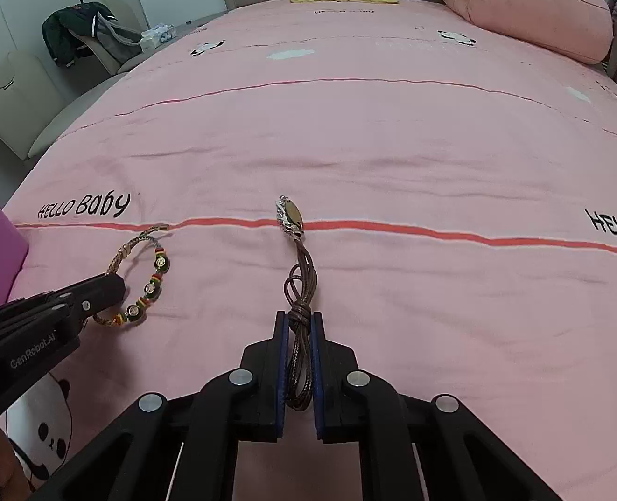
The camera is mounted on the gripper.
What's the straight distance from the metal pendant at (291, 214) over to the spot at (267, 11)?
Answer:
111.3 centimeters.
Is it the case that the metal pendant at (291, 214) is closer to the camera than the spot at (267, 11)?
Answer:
Yes.
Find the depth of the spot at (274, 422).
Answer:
6.2 centimeters.
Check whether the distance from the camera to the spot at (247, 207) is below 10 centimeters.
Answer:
No.
